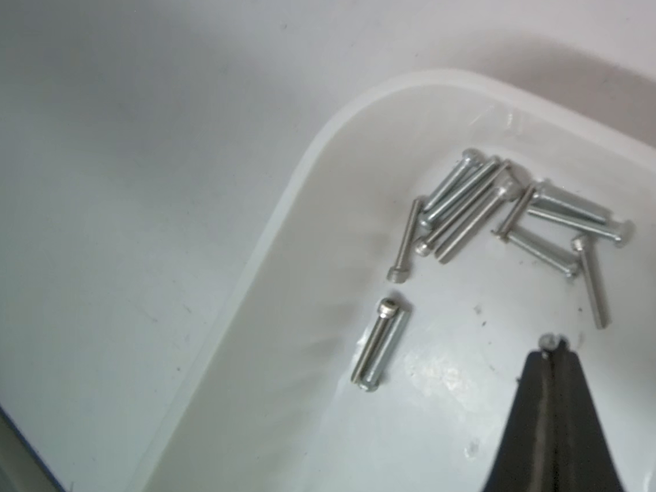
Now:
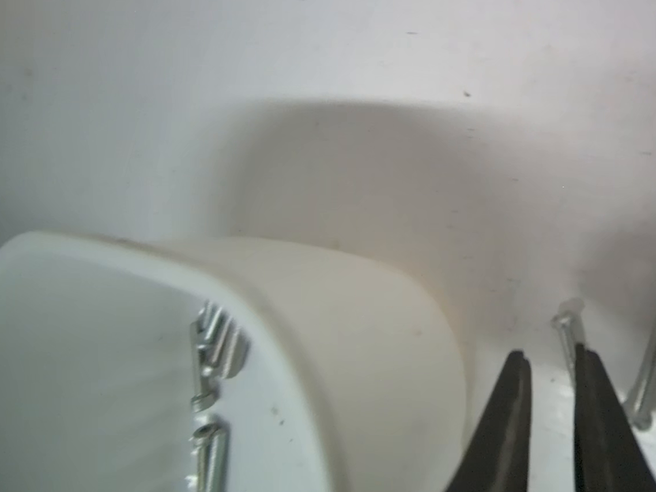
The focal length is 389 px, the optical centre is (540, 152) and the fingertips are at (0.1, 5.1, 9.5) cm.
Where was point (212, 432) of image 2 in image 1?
[397, 307]
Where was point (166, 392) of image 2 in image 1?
[371, 252]
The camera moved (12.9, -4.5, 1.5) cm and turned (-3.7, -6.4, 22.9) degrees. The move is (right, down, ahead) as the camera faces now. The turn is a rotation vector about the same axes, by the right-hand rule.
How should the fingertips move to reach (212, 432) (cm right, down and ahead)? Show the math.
Same point in image 1: (397, 307)
Lens distortion: small
Without the rotation = (397, 307) rotated by (3.7, 6.4, -22.9) degrees = (509, 308)
Parallax in x = 509 - 212 = 297 px
Pixels from centre = 509 - 540 = -31 px
Depth = (focal length × move right - pixels from centre × move ahead) / parallax = (389 × 12.9 - (-31) × 1.5) / 297 = (5018.1 - (-46.5)) / 297 = 5064.6 / 297 = 17.1 cm
Right of the camera ≈ -14.5 cm
Down from the camera ≈ 11.5 cm
From the fingertips = (right, down, depth) - fingertips = (-14.5, 11.5, 17.1) - (0.1, 5.1, 9.5) = (-14.6, 6.4, 7.6) cm
Between the fingers? no
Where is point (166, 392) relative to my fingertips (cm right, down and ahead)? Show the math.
Same point in image 1: (371, 252)
Lens distortion: small
Without the rotation = (371, 252) rotated by (3.7, 6.4, -22.9) degrees = (466, 270)
Parallax in x = 466 - 166 = 300 px
Pixels from centre = 466 - 540 = -74 px
Depth = (focal length × move right - pixels from centre × move ahead) / parallax = (389 × 12.9 - (-74) × 1.5) / 300 = (5018.1 - (-111)) / 300 = 5129.1 / 300 = 17.1 cm
Right of the camera ≈ -16.5 cm
Down from the camera ≈ 9.9 cm
From the fingertips = (right, down, depth) - fingertips = (-16.5, 9.9, 17.1) - (0.1, 5.1, 9.5) = (-16.6, 4.8, 7.6) cm
Between the fingers? no
